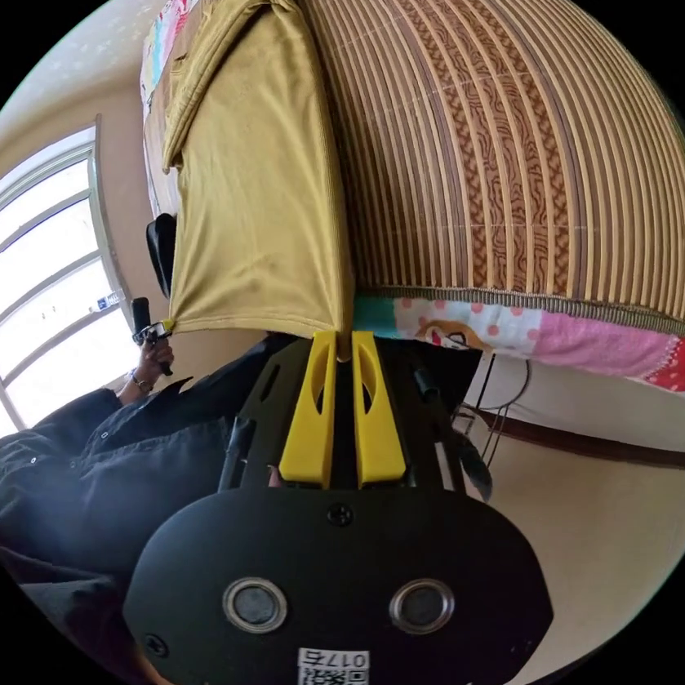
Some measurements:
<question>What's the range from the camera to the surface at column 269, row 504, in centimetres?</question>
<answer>5 centimetres</answer>
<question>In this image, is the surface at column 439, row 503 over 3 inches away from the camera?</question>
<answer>No</answer>
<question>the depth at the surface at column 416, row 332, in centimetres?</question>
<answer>22 centimetres</answer>
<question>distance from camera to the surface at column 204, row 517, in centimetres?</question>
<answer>4 centimetres</answer>
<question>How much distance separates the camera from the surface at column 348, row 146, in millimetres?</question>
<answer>174 millimetres</answer>
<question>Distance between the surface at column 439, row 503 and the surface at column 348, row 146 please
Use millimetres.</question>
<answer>259 millimetres</answer>
